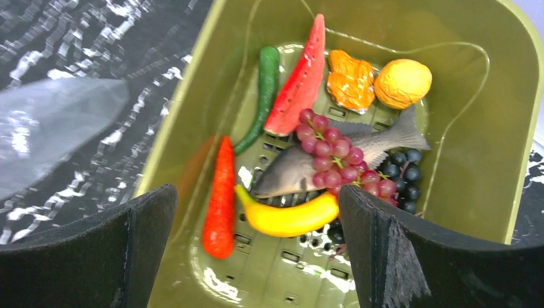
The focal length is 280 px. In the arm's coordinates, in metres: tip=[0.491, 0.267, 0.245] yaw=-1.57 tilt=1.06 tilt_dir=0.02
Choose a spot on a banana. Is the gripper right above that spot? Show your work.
Banana: at (289, 219)
Spot straight below the gripper: (265, 198)
Offset right in the picture ~ 0.027 m
Offset up in the picture ~ -0.023 m
Picture right, in the arm's axes = (cos(yaw), sin(yaw)) = (cos(-1.57), sin(-1.57)) = (0.001, -1.000)
Picture up, in the arm's axes = (-sin(yaw), cos(yaw)) = (1.000, 0.001)
Move = offset right * picture right + offset up * picture up = 0.027 * (0.001, -1.000) + (-0.023) * (1.000, 0.001) = (-0.023, -0.027) m
Goal = tip + move = (0.491, 0.267) + (-0.023, -0.027) = (0.468, 0.240) m
Length of the move = sqrt((-0.023)**2 + (-0.027)**2) = 0.035 m
Lined up (within 0.02 m)? 0.035 >= 0.02, so no
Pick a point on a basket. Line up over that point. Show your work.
Basket: at (488, 128)
Spot straight below the gripper: (265, 198)
Offset right in the picture ~ 0.210 m
Offset up in the picture ~ 0.061 m
Picture right, in the arm's axes = (cos(yaw), sin(yaw)) = (cos(-1.57), sin(-1.57)) = (0.001, -1.000)
Picture up, in the arm's axes = (-sin(yaw), cos(yaw)) = (1.000, 0.001)
Move = offset right * picture right + offset up * picture up = 0.210 * (0.001, -1.000) + 0.061 * (1.000, 0.001) = (0.061, -0.210) m
Goal = tip + move = (0.491, 0.267) + (0.061, -0.210) = (0.552, 0.057) m
Length of the move = sqrt(0.061**2 + (-0.210)**2) = 0.219 m
Lined up before moving (within 0.02 m)? 0.219 >= 0.02, so no
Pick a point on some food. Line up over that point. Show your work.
Food: at (321, 148)
Spot straight below the gripper: (265, 198)
Offset right in the picture ~ 0.058 m
Offset up in the picture ~ 0.049 m
Picture right, in the arm's axes = (cos(yaw), sin(yaw)) = (cos(-1.57), sin(-1.57)) = (0.001, -1.000)
Picture up, in the arm's axes = (-sin(yaw), cos(yaw)) = (1.000, 0.001)
Move = offset right * picture right + offset up * picture up = 0.058 * (0.001, -1.000) + 0.049 * (1.000, 0.001) = (0.049, -0.058) m
Goal = tip + move = (0.491, 0.267) + (0.049, -0.058) = (0.540, 0.209) m
Length of the move = sqrt(0.049**2 + (-0.058)**2) = 0.076 m
Lined up before moving (within 0.02 m)? 0.076 >= 0.02, so no
